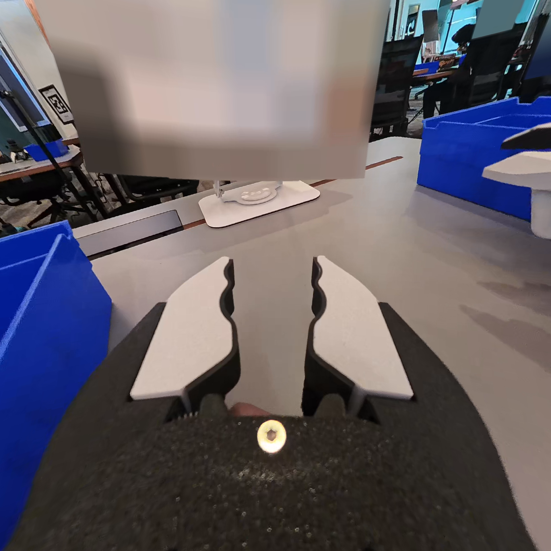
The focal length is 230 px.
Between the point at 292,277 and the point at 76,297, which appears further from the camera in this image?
the point at 292,277

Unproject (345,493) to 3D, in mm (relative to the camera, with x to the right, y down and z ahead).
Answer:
(12, 39, 41)

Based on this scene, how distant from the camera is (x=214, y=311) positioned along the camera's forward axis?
87 millimetres

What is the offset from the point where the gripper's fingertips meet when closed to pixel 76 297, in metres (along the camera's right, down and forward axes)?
(-0.169, 0.028, 0.054)

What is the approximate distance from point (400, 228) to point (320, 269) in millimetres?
271

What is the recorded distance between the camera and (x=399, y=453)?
0.153ft

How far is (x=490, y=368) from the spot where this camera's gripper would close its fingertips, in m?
0.180

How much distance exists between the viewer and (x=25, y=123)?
123.5 centimetres

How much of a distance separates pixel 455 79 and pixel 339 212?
11.734ft

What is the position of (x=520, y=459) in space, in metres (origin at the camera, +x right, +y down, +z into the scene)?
(0.139, 0.105, 0.132)

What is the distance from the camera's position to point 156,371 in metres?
0.066

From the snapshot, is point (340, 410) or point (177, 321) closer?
point (340, 410)

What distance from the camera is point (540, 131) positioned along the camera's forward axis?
0.568 ft

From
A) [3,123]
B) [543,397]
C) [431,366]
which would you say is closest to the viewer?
[431,366]

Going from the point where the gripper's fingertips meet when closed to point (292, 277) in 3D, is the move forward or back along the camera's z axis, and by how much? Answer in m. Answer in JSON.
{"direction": "forward", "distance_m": 0.134}

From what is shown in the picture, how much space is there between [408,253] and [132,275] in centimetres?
36.8

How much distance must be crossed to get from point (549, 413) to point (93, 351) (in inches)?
13.12

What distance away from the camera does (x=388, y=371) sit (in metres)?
0.066

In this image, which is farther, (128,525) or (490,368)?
(490,368)

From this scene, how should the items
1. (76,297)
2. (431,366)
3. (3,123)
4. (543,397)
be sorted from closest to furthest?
1. (431,366)
2. (543,397)
3. (76,297)
4. (3,123)

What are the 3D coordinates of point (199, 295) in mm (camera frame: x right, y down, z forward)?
(-31, 8, 95)

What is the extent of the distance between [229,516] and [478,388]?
0.647ft

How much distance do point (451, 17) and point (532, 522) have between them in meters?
5.798

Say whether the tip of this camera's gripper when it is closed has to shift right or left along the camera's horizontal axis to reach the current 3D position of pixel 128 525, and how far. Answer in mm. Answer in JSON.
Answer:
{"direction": "left", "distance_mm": 23}

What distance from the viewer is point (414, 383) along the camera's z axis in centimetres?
6.3

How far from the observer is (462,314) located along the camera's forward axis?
20.8cm

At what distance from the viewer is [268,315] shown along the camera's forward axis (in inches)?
9.38
